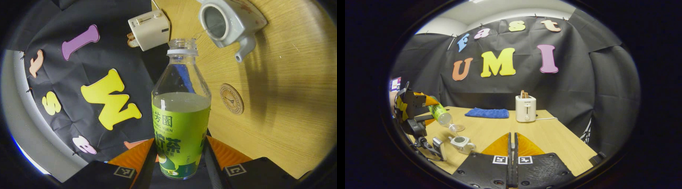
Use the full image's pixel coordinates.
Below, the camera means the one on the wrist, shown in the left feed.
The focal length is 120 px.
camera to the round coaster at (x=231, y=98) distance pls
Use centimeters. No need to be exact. 29 centimeters
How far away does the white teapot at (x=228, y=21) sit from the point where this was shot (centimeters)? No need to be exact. 9 centimeters
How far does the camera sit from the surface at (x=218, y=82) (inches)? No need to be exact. 13 inches
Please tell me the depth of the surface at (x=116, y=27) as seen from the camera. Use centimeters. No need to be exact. 52 centimeters
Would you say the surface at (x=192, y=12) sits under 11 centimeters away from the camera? No
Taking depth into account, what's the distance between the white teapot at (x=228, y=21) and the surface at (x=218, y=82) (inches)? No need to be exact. 10 inches
